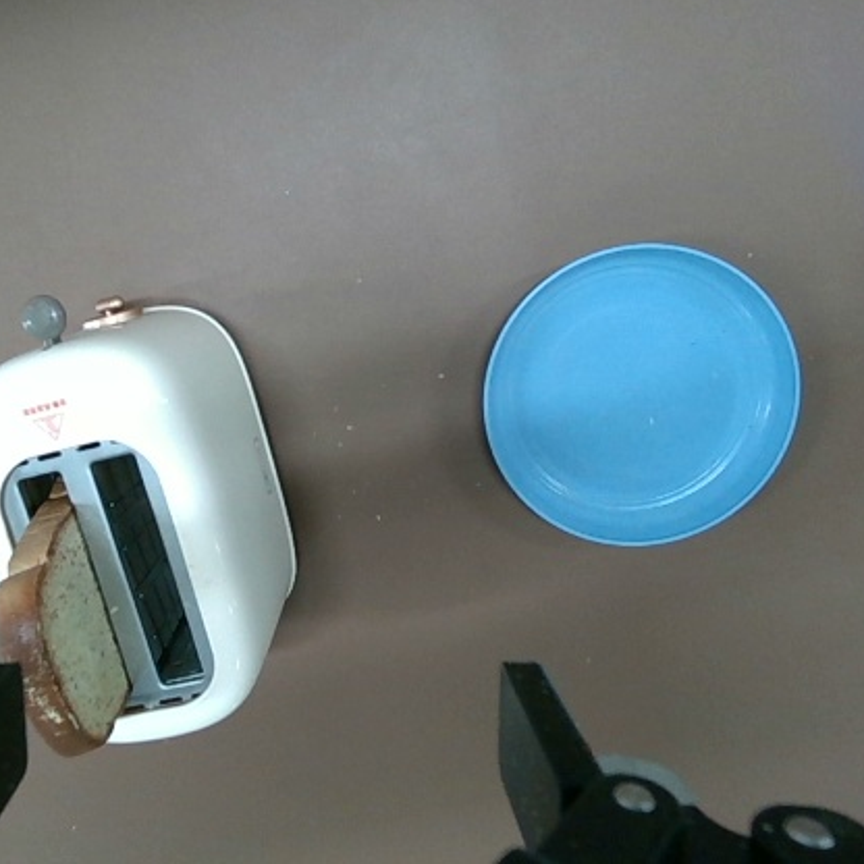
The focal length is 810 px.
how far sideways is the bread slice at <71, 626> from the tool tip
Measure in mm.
It's 107 mm to the left.
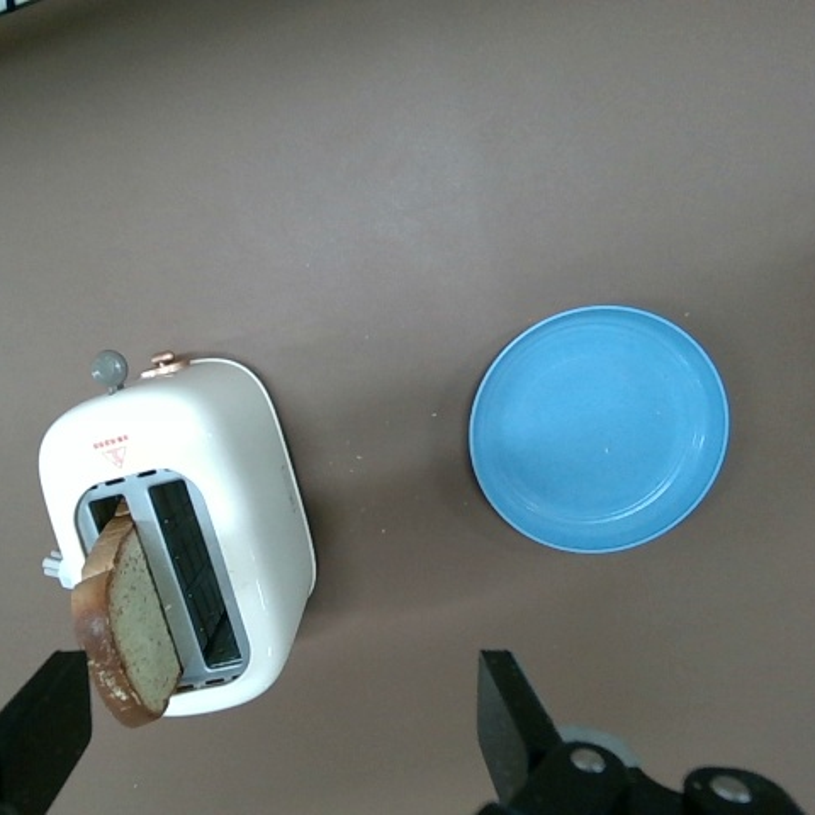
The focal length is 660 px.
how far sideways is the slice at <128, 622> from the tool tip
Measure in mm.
It's 105 mm to the left.
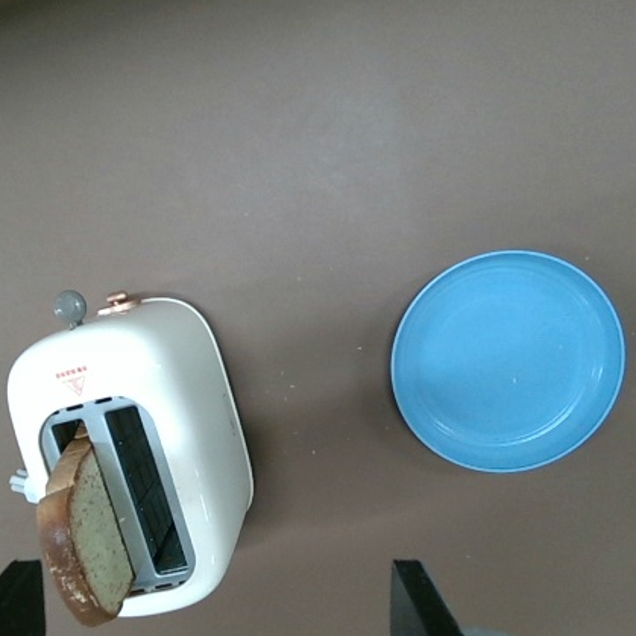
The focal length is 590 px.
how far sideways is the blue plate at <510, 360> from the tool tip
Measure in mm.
It's 239 mm to the right.
